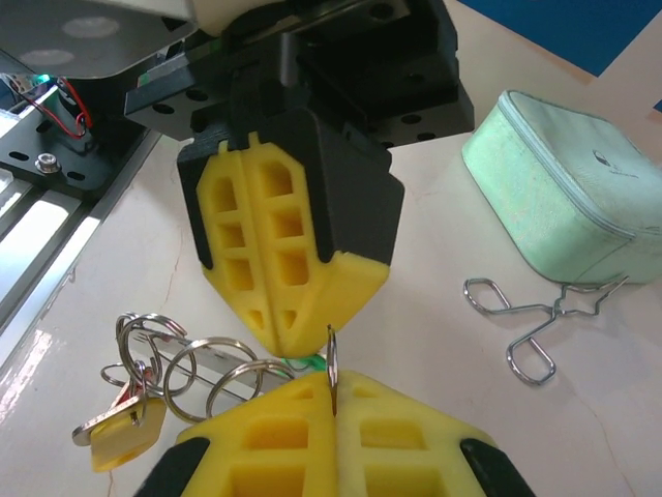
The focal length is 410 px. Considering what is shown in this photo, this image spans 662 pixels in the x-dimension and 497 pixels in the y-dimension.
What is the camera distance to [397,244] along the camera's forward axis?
37.2 centimetres

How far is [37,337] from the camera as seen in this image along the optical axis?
0.209 m

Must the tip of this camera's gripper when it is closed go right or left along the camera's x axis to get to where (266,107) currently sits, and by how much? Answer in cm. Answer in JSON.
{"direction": "left", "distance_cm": 1.7}

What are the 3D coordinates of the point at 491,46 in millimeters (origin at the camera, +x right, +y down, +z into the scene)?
(220, -274, 545)

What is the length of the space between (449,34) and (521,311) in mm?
331

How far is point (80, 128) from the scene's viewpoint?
294mm

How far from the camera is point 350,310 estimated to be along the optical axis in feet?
0.402

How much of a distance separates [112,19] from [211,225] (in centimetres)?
5.6

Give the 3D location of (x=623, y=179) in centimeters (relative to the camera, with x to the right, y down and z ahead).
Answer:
(33.0, -7.7, 45.1)

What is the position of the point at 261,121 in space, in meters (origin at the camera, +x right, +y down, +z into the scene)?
(-0.018, -0.033, 0.106)

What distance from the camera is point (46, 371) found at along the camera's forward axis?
0.659 feet

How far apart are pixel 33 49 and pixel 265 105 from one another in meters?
0.052

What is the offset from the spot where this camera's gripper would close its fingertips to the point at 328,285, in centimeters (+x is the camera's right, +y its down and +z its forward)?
(-0.2, -2.4, 1.2)

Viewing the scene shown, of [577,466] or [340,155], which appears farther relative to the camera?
[577,466]

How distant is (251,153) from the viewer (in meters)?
0.109

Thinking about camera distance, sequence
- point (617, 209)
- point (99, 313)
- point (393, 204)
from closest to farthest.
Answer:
point (393, 204) → point (99, 313) → point (617, 209)

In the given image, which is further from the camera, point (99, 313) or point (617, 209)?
point (617, 209)

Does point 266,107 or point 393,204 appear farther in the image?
point 393,204

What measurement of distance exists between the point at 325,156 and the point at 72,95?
0.908 ft

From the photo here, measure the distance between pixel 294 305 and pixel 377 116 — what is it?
68 millimetres

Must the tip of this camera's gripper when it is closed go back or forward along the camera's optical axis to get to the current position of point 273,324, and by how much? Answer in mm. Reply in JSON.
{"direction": "forward", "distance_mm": 24}

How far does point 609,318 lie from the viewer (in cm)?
43.7

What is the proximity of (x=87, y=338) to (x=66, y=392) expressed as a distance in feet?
0.098

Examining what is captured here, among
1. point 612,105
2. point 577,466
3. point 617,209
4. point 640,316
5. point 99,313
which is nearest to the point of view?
point 99,313

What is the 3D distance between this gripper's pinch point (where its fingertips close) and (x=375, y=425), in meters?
0.024

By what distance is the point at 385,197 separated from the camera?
129 mm

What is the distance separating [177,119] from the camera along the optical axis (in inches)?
5.33
